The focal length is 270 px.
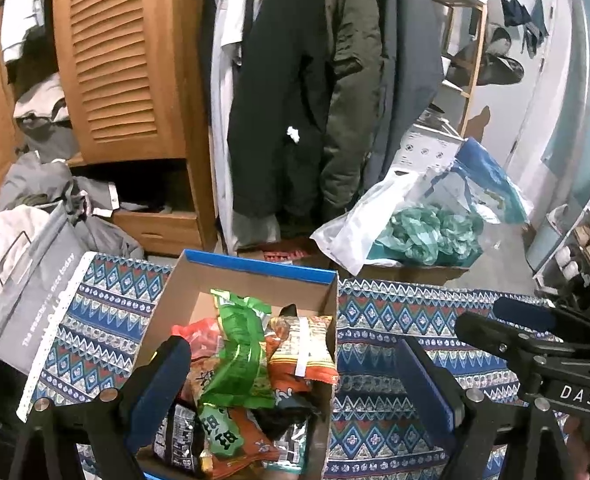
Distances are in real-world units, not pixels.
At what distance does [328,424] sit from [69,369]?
0.439 meters

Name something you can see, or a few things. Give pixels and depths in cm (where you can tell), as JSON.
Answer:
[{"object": "shoe rack", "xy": [588, 248]}, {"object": "wooden wardrobe", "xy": [125, 76], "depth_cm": 47.4}, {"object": "blue-edged cardboard box", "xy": [314, 294], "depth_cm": 39.7}, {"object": "patterned blue cloth", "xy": [381, 331], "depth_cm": 41.0}]

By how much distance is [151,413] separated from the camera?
66 mm

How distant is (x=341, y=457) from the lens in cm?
26.5

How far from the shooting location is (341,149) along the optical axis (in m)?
0.513

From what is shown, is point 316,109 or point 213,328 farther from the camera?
point 316,109

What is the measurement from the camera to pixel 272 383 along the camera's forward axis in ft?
0.868

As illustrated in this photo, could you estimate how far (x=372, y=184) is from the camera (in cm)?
58.9

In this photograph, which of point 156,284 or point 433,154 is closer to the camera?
point 156,284

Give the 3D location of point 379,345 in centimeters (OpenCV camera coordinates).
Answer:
(13.6, 16.5, 39.2)

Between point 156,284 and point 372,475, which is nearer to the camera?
point 372,475

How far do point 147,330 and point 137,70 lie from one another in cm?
58.1

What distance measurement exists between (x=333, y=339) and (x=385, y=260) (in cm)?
33.1

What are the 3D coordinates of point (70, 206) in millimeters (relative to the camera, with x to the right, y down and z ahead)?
(-690, -122, 617)

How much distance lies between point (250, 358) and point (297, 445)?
0.520 ft

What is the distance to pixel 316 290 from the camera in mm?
390

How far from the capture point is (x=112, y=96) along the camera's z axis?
508 mm

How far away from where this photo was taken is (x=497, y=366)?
0.376 metres
